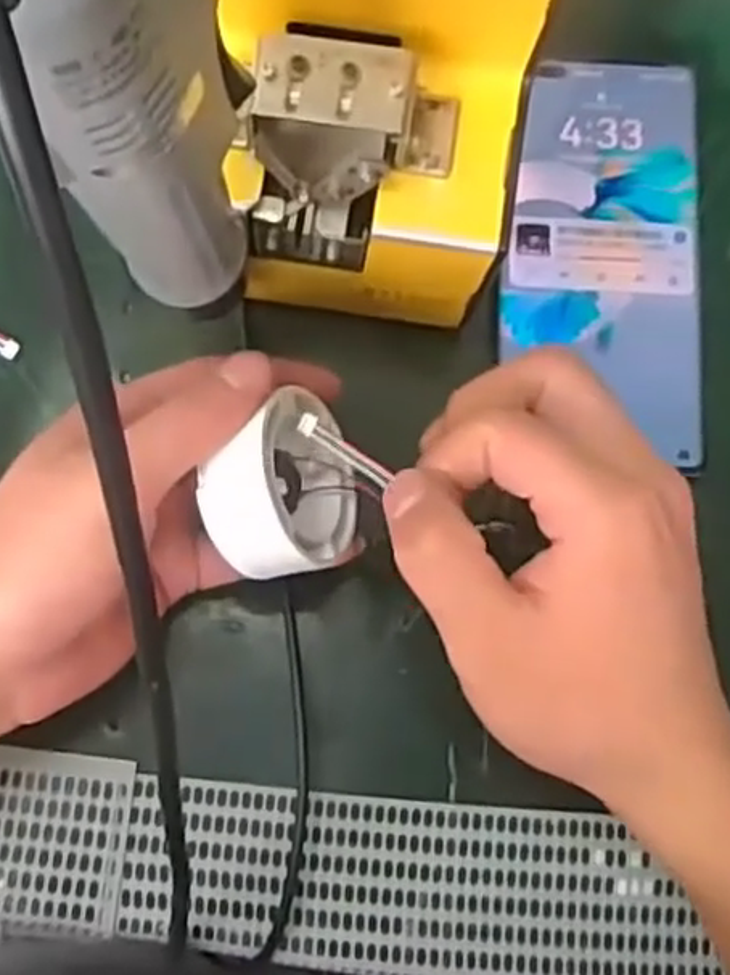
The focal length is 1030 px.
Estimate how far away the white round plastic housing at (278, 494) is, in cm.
31.1
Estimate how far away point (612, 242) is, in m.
0.382
